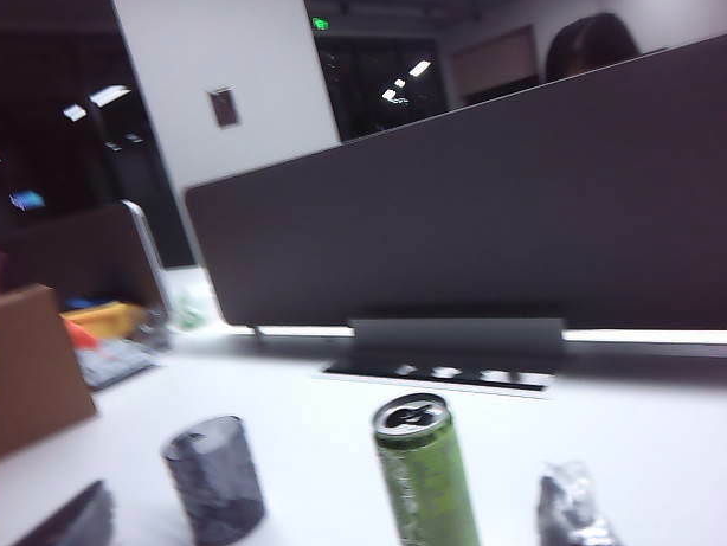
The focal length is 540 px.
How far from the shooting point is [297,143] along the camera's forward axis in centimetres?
296.7

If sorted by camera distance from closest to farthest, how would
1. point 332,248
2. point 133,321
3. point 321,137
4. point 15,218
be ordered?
point 332,248
point 133,321
point 321,137
point 15,218

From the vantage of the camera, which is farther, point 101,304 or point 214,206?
point 101,304

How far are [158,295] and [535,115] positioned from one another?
90.8cm

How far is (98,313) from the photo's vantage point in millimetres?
1250

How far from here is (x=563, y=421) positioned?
555 mm

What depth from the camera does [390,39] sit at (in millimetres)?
5461

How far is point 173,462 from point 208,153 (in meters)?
2.403

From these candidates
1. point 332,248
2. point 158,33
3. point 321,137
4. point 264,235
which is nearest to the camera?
point 332,248

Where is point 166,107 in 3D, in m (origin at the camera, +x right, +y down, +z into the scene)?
(-0.930, -0.783, 2.573)

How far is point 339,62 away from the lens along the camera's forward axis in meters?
5.194

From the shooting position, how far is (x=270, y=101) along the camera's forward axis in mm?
2864

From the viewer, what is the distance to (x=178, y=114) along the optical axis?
2.605 meters

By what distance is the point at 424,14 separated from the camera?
222.28 inches

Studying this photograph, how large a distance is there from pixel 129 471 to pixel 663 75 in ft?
2.527

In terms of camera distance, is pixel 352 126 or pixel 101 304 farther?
pixel 352 126

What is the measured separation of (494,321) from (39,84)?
155.09 inches

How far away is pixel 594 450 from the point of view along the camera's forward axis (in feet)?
1.637

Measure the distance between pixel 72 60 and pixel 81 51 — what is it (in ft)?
0.293

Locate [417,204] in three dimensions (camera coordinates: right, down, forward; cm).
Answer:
(7.9, -10.1, 78.5)

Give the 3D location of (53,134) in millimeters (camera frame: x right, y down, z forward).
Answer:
(-2079, -931, 3678)

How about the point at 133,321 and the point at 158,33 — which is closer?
the point at 133,321

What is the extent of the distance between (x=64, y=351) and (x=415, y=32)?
18.043 ft
